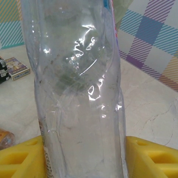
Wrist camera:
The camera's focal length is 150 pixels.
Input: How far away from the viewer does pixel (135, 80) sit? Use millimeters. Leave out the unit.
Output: 526
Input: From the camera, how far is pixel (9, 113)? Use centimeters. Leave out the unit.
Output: 34.2
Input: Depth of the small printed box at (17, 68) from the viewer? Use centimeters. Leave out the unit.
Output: 43.5
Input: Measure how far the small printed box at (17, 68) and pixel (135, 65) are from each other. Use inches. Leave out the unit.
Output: 19.8
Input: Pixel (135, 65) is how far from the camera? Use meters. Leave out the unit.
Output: 0.684
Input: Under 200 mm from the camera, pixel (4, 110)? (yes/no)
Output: No
